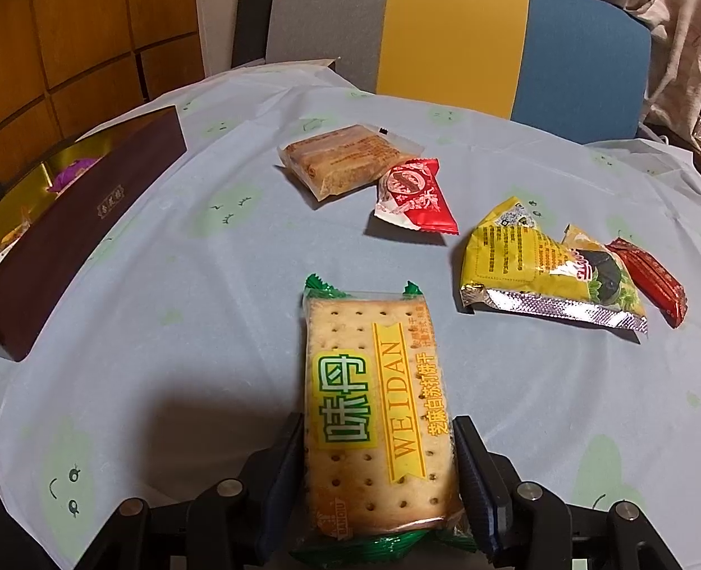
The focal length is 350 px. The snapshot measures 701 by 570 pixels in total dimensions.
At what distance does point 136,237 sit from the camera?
20.9 centimetres

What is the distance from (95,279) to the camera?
0.182 m

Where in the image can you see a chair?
[454,36]

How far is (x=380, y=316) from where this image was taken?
0.126 m

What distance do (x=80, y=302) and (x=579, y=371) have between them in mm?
282

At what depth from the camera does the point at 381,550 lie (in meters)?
0.076

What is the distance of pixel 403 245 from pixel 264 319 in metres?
0.087

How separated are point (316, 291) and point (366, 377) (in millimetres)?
47

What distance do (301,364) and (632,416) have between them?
6.12 inches

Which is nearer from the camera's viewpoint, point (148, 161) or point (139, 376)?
point (139, 376)

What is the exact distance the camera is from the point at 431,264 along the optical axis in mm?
181

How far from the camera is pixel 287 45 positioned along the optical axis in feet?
2.849

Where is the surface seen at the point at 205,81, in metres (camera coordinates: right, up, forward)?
(-0.383, 0.543, 0.734)

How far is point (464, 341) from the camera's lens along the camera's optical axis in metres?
0.146

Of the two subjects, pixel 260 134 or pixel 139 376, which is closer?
pixel 139 376

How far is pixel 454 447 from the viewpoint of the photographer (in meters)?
0.092

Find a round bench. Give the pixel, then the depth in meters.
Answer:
(213,390), 0.128 meters

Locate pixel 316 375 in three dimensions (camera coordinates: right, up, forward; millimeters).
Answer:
(-11, -29, 109)

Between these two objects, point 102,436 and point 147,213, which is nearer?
point 102,436
